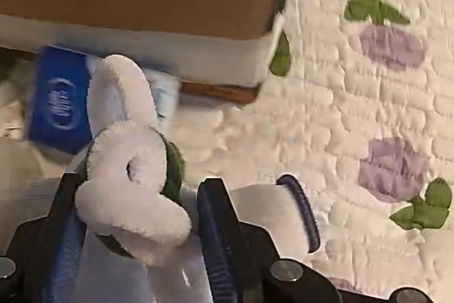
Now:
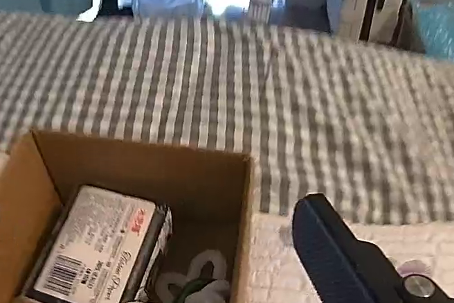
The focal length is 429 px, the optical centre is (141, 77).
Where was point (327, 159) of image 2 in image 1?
out of view
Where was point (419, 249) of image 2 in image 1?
out of view
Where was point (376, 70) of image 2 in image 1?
out of view
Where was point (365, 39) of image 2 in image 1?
out of view
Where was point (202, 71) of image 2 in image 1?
out of view
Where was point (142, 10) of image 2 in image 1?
out of view
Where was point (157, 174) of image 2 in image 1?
out of view
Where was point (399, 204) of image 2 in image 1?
out of view
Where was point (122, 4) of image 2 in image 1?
out of view
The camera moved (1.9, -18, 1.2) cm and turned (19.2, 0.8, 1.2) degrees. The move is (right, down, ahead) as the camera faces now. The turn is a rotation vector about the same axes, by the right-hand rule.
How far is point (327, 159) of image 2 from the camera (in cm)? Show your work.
Same point in image 1: out of view, so can't triangulate
Depth ≈ 39.7 cm
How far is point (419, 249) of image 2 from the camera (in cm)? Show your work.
Same point in image 1: out of view, so can't triangulate
Depth ≈ 30.7 cm
